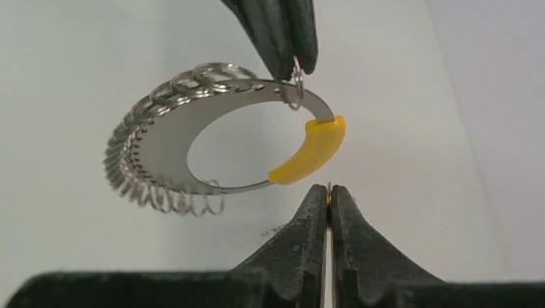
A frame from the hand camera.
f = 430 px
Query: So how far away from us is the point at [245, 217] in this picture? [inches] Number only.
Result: 15.4
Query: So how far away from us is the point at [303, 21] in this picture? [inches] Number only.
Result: 4.7
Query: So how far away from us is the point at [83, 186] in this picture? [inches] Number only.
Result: 12.8
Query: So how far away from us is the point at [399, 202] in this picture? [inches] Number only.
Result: 20.7
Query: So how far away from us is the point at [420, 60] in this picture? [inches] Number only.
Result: 27.4
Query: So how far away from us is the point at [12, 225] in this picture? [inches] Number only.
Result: 11.5
